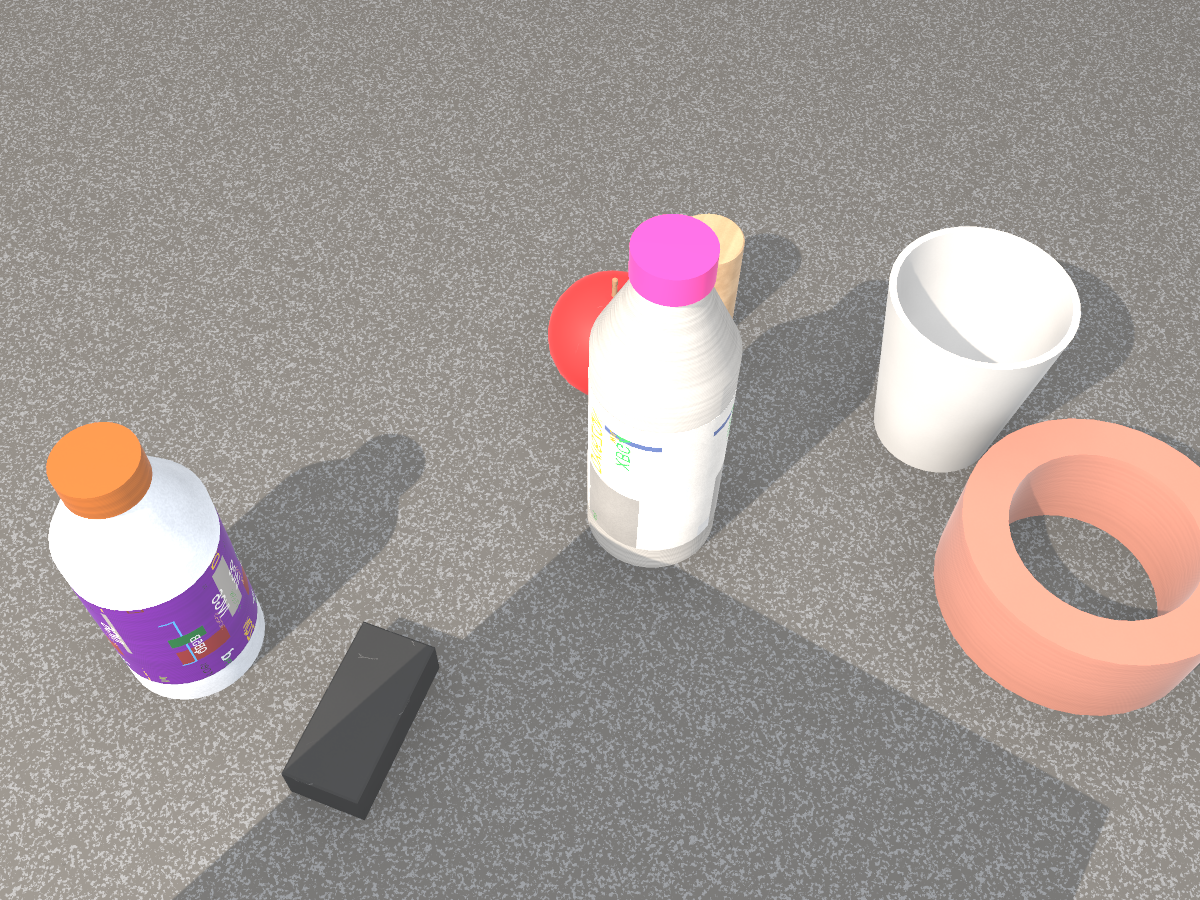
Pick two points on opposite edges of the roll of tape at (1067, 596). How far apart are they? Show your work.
True size ≈ 12.0 cm
Endpoints: (1067, 419), (1067, 711)
Apparent size = 711 − 419 = 292 px
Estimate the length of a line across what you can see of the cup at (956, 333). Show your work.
True size ≈ 10.6 cm
Endpoints: (878, 435), (1028, 242)
Apparent size = √((1028 − 878)² + (435 − 242)²) = 244 px
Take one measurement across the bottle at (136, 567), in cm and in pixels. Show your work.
True size ≈ 5.5 cm
Endpoints: (83, 604), (217, 512)
Apparent size = √((217 − 83)² + (604 − 512)²) = 163 px
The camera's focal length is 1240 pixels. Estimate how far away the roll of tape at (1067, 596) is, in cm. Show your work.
Distance from the camera = focal length × true size ÷ apparent size = 1240 × 12.0 ÷ 292 = 51.0 cm
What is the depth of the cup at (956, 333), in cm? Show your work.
Distance from the camera = focal length × true size ÷ apparent size = 1240 × 10.6 ÷ 244 = 53.9 cm
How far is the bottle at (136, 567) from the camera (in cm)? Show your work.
Distance from the camera = focal length × true size ÷ apparent size = 1240 × 5.5 ÷ 163 = 41.8 cm
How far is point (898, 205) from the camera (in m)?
0.657
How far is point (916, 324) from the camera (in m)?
0.557
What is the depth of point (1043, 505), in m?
0.542
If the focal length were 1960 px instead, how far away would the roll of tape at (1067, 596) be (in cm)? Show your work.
Distance from the camera = focal length × true size ÷ apparent size = 1960 × 12.0 ÷ 292 = 80.5 cm
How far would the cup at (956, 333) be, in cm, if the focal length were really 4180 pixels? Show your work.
Distance from the camera = focal length × true size ÷ apparent size = 4180 × 10.6 ÷ 244 = 181.6 cm
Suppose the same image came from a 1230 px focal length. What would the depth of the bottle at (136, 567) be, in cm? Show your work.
Distance from the camera = focal length × true size ÷ apparent size = 1230 × 5.5 ÷ 163 = 41.5 cm
